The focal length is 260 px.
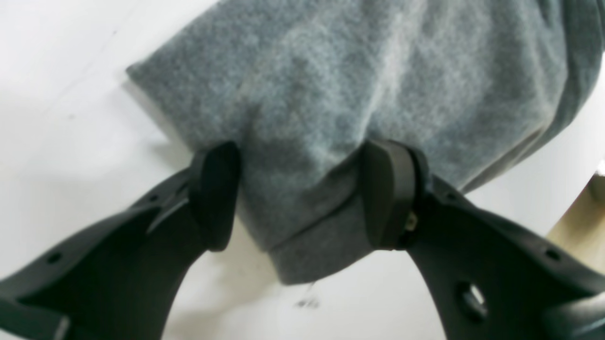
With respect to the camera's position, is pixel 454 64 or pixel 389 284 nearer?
pixel 454 64

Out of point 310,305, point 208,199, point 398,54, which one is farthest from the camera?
point 310,305

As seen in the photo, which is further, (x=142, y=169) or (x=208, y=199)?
(x=142, y=169)

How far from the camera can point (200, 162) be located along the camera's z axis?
7.9 cm

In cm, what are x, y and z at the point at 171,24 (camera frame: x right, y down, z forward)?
(-6.2, -6.8, 11.6)

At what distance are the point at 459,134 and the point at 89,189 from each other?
0.576 feet

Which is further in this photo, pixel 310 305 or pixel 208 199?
pixel 310 305

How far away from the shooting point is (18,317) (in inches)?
1.63

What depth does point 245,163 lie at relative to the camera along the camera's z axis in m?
0.110

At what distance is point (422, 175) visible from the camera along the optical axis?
0.252 ft

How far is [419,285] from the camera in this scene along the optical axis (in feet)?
0.558

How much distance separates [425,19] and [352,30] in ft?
0.114

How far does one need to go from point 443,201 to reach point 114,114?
13.8cm

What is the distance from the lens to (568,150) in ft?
0.613

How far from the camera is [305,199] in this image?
110mm

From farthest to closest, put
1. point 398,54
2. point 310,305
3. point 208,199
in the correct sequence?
point 310,305, point 398,54, point 208,199

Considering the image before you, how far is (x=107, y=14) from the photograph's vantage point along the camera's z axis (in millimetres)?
110

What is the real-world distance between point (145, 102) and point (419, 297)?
19.7 cm

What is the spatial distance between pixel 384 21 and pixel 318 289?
0.477 ft

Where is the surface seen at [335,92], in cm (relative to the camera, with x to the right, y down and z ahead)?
(1.1, -3.3, 10.6)

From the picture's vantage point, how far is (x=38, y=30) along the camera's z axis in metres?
0.105

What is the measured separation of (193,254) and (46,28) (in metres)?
0.116

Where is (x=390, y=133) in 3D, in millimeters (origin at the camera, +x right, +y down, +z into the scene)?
(38, -18, 118)
